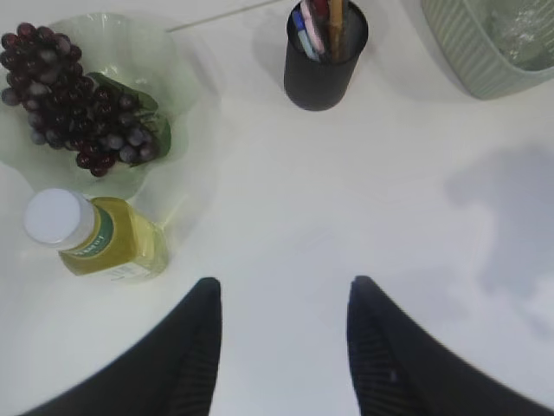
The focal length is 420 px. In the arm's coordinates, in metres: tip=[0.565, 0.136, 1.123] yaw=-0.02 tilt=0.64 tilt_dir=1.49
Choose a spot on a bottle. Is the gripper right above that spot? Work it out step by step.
Bottle: at (102, 240)
Where the gripper would land: (264, 312)
Error right in the image ~ -0.124 m
Error up in the image ~ 0.051 m
Image right, in the arm's axes = (cos(yaw), sin(yaw)) = (cos(-0.02), sin(-0.02)) = (1.000, -0.020)
Image up, in the arm's axes = (-sin(yaw), cos(yaw)) = (0.020, 1.000)
Move = error right * image right + error up * image up = -0.124 * (1.000, -0.020) + 0.051 * (0.020, 1.000) = (-0.123, 0.053) m
Goal = tip + move = (0.565, 0.136) + (-0.123, 0.053) = (0.442, 0.189) m
Length of the move = sqrt((-0.123)**2 + 0.053**2) = 0.134 m
Lined up (within 0.02 m)? 0.134 >= 0.02, so no
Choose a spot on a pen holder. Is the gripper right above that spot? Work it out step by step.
Pen holder: at (316, 86)
Where the gripper would land: (264, 312)
Error right in the image ~ 0.051 m
Error up in the image ~ 0.236 m
Image right, in the arm's axes = (cos(yaw), sin(yaw)) = (cos(-0.02), sin(-0.02)) = (1.000, -0.020)
Image up, in the arm's axes = (-sin(yaw), cos(yaw)) = (0.020, 1.000)
Move = error right * image right + error up * image up = 0.051 * (1.000, -0.020) + 0.236 * (0.020, 1.000) = (0.056, 0.235) m
Goal = tip + move = (0.565, 0.136) + (0.056, 0.235) = (0.621, 0.371) m
Length of the move = sqrt(0.056**2 + 0.235**2) = 0.242 m
Lined up (within 0.02 m)? 0.242 >= 0.02, so no
